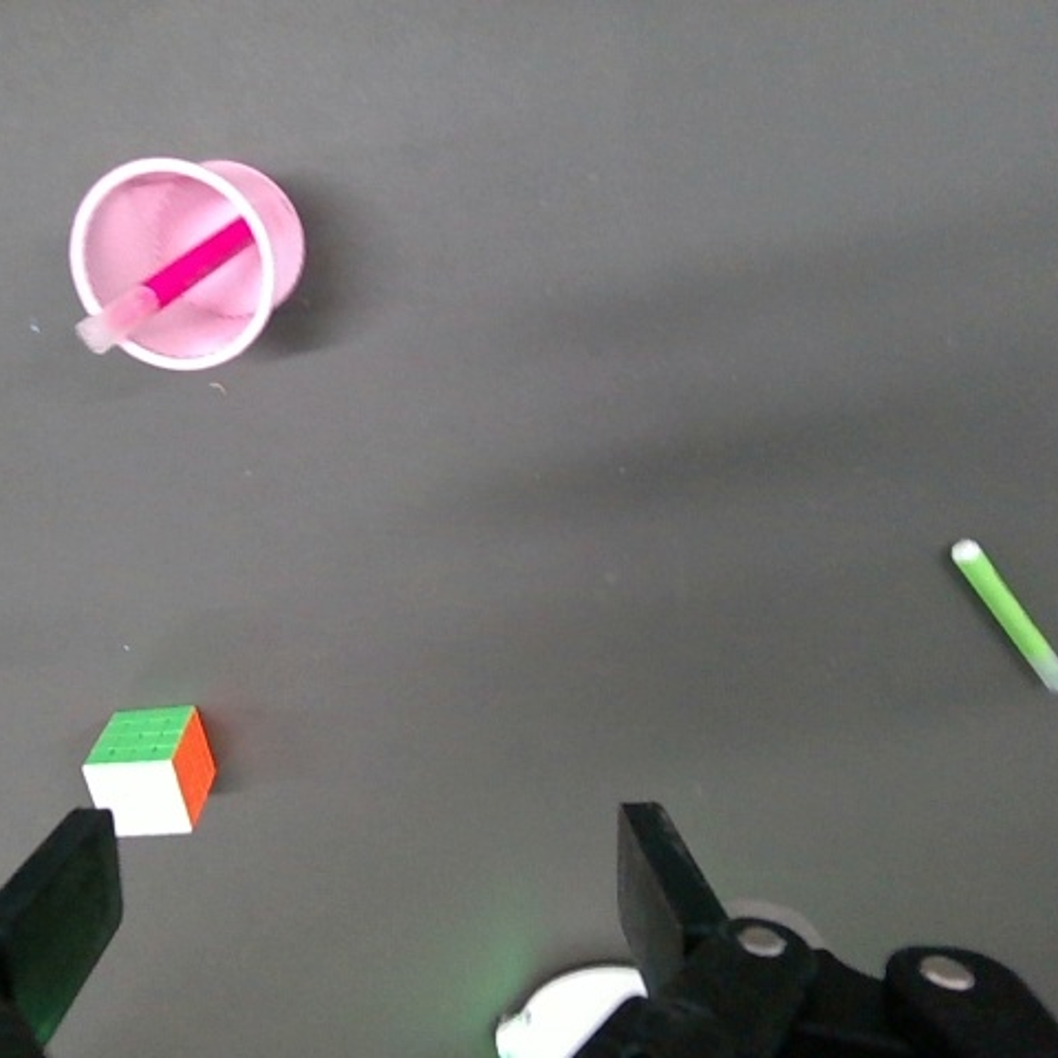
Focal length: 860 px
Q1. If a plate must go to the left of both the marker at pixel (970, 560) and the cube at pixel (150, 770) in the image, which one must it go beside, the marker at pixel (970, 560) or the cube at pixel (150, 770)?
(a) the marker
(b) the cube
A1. (b)

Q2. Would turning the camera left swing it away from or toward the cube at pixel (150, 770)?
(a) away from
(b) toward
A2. (b)

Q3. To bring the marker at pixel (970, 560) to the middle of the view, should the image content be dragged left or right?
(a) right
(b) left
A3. (b)

